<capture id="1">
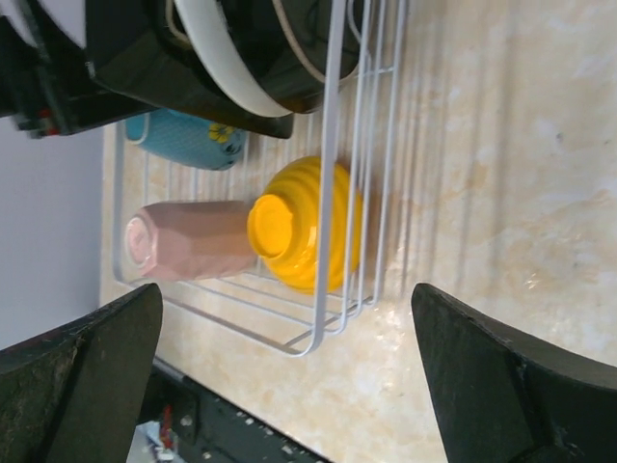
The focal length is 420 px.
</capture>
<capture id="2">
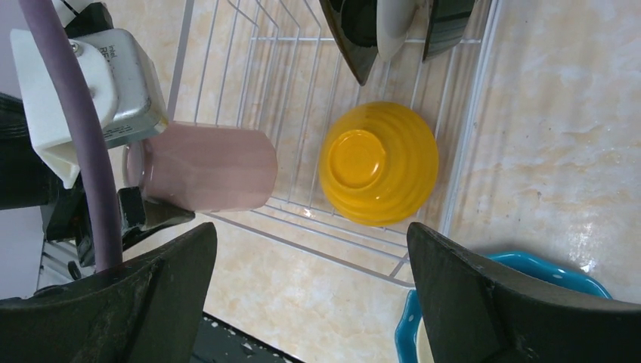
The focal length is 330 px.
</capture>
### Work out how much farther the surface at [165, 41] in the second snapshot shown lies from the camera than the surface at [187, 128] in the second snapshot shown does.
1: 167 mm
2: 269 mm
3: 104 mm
2: 269 mm

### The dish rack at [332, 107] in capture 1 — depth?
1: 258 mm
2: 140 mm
1: 258 mm

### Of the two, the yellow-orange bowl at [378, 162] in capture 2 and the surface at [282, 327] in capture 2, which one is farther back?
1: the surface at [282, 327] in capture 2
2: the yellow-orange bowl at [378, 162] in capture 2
1: the surface at [282, 327] in capture 2

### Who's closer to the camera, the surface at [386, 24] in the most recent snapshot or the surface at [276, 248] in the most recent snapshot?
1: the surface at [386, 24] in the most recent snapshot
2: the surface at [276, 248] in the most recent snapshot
1: the surface at [386, 24] in the most recent snapshot

